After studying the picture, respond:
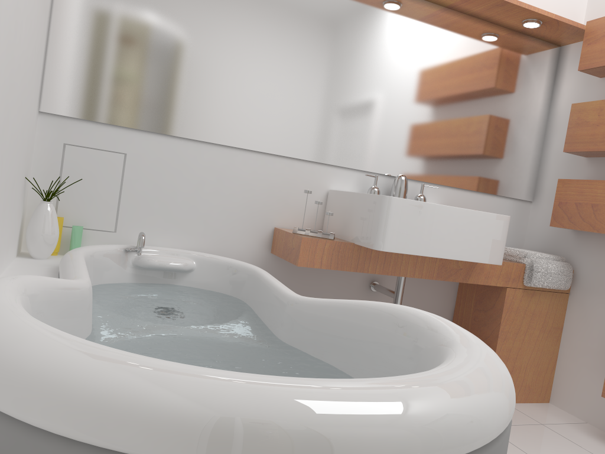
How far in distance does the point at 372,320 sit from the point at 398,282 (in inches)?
46.3

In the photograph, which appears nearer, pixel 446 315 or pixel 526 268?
pixel 526 268

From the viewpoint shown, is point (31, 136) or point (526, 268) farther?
point (526, 268)

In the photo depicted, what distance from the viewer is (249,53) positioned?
7.60 ft

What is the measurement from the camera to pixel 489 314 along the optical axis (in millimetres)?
2642

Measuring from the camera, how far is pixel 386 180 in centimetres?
265

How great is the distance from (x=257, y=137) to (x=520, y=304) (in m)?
1.52

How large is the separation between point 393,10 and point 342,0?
0.90ft

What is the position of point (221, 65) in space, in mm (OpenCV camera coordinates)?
(-351, -701, 2281)

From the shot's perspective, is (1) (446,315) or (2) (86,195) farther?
(1) (446,315)

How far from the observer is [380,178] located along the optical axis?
8.66 ft

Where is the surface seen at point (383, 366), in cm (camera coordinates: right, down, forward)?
(19, 33, 124)

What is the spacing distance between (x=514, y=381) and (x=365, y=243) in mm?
1194

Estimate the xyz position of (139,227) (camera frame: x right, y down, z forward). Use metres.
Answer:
(-0.70, 0.00, 2.24)

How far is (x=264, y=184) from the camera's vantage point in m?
2.42

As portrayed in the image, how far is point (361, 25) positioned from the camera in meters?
2.50

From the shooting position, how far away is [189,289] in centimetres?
213

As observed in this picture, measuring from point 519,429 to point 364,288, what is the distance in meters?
0.94

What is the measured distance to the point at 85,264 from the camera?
164 centimetres

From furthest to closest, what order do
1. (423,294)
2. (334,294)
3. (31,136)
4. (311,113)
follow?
(423,294), (334,294), (311,113), (31,136)

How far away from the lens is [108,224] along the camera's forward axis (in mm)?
2191

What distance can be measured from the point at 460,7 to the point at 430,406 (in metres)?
2.47

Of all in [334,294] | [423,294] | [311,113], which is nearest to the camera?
[311,113]
